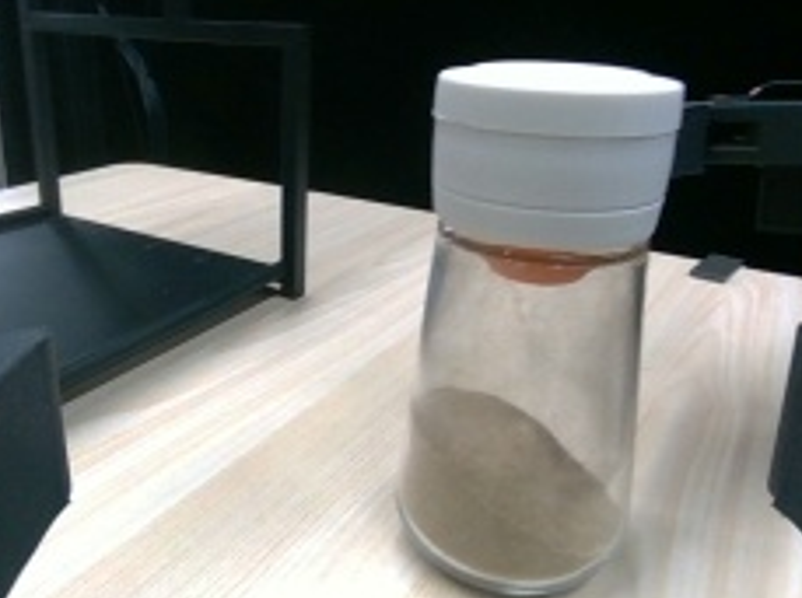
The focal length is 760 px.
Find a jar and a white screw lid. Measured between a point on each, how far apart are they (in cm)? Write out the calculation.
Jar: pixel (530, 333), depth ≈ 17.1 cm
White screw lid: pixel (558, 141), depth ≈ 15.2 cm
Difference across the image ≈ 3.9 cm
Depth difference = 17.1 - 15.2 = 1.9 cm
Straight-line distance = √(difference across the image² + depth difference²) = √(3.9² + 1.9²) = 4.3 cm
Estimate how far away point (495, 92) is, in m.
0.15
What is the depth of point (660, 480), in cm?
25.7
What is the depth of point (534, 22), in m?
1.05
